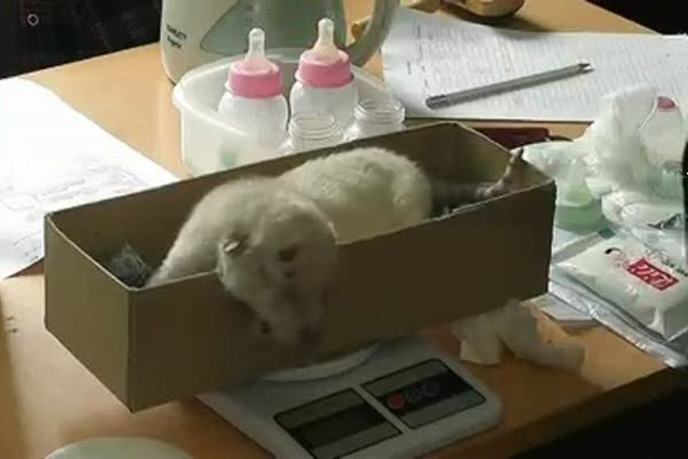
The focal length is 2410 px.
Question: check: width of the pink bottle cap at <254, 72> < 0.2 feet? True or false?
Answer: true

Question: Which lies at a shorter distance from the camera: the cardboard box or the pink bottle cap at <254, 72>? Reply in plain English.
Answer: Of the two, the cardboard box and the pink bottle cap at <254, 72>, the one nearest the camera is the cardboard box.

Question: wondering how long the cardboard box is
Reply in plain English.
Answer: The real-world length of the cardboard box comes to approximately 1.2 feet.

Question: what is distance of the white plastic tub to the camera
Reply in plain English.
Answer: The estimated depth of the white plastic tub from the camera is 6.3 feet.

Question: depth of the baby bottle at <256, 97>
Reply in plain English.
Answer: The camera is separated from the baby bottle at <256, 97> by 6.4 feet.

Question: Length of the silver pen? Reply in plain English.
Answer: The longest visible dimension of the silver pen is 0.5 feet.

